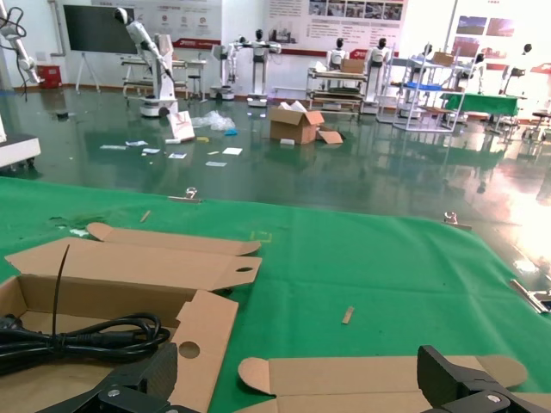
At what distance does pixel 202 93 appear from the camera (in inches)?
228.02

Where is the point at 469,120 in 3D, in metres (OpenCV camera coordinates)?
(3.244, -1.499, 5.642)

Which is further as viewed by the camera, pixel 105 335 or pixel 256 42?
pixel 256 42

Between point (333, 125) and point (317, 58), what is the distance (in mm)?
1333

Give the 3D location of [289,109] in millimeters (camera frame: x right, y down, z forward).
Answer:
(149, -1200, 4083)

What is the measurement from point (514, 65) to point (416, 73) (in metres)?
1.460

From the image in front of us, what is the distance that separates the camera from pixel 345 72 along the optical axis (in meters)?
5.169

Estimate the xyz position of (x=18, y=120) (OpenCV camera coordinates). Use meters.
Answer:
(-3.156, -1.073, 4.065)

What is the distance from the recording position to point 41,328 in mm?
391

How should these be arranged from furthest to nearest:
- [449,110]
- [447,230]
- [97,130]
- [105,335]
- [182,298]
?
[449,110] > [97,130] > [447,230] > [182,298] > [105,335]

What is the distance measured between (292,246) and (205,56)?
5.719 m

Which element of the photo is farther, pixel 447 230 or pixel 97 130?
pixel 97 130

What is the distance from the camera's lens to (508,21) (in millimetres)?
4802

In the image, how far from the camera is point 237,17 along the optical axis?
5.303m

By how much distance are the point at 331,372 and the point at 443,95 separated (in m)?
5.428

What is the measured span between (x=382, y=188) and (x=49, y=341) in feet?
9.641

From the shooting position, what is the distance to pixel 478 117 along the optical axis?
571.8 centimetres

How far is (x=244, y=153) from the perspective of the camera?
365.0cm

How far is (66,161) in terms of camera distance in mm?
3079

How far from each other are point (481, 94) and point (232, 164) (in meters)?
3.820

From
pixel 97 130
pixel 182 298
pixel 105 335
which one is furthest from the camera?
pixel 97 130

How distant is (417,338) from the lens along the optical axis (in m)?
0.420

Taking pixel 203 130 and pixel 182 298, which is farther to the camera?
pixel 203 130
